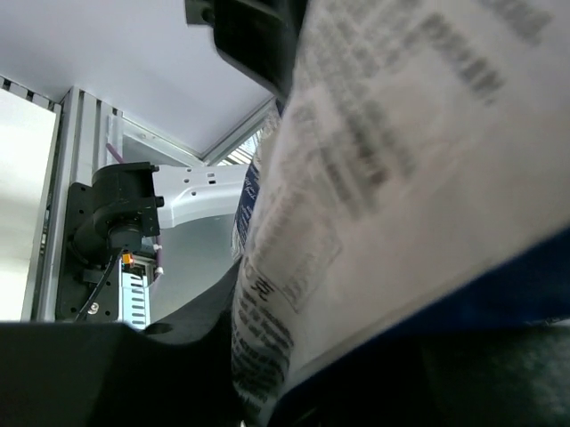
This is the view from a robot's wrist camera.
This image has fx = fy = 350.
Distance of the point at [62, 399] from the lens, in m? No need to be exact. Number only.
0.03

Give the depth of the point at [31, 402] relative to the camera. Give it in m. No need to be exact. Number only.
0.03

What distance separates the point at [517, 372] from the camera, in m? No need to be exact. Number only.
0.03

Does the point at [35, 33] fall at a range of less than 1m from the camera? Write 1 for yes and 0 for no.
1

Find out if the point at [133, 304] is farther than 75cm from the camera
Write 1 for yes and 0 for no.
0

